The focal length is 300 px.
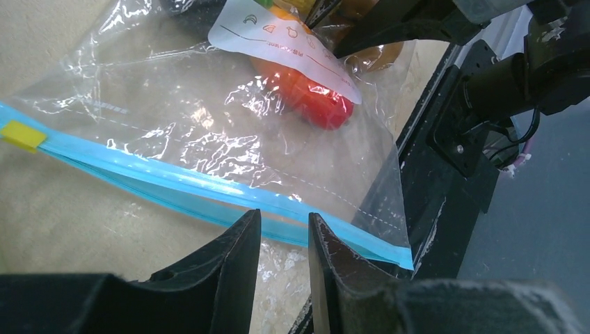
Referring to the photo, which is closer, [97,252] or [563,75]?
[97,252]

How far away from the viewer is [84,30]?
199mm

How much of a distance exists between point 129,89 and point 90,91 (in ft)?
0.074

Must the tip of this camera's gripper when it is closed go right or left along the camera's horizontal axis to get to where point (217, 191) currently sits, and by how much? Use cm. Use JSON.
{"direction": "left", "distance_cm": 3.9}

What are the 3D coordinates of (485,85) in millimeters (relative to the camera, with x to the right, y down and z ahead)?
(206, -90, 327)

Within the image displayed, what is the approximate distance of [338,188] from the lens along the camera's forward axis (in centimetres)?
26.4

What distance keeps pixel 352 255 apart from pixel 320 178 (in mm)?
169

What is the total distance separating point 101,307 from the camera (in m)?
0.033

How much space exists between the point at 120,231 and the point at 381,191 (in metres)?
0.214

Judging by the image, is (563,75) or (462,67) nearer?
(563,75)

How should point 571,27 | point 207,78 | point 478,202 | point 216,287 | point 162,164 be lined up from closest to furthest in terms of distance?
point 216,287 → point 162,164 → point 207,78 → point 571,27 → point 478,202

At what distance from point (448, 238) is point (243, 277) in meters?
0.268

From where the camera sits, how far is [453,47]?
39.0 centimetres

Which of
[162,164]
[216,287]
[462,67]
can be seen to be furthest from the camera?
[462,67]

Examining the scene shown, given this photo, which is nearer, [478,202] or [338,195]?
[338,195]

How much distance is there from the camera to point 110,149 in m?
0.159

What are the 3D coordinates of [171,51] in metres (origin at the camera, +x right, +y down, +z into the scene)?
(-0.094, -0.086, 0.220)

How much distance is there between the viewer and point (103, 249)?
0.589 feet

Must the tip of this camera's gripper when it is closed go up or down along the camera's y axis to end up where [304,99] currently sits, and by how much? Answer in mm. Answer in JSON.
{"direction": "up", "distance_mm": 75}

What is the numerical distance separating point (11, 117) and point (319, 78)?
17.7cm

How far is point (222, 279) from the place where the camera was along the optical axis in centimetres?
7.2

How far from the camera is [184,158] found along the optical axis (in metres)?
0.209

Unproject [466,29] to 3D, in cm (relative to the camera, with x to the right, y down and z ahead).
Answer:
(9.2, -7.6, 16.3)

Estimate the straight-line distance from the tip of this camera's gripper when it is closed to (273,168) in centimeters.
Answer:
8.9

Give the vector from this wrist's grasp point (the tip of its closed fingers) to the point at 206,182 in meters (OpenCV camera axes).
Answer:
(-0.046, -0.016, 0.024)

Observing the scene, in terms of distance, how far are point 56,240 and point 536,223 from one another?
1.605ft

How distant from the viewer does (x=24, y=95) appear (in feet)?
0.579
